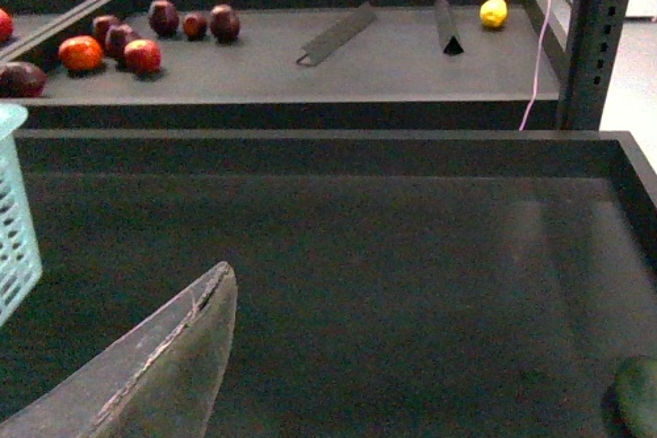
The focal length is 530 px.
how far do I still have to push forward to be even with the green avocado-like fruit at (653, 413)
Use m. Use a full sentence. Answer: In the pointing direction, the distance still to close between the jaws and the green avocado-like fruit at (653, 413) is 0.205 m.
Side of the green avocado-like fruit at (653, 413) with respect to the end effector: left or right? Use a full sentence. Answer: The lateral correction needed for the green avocado-like fruit at (653, 413) is to the right.
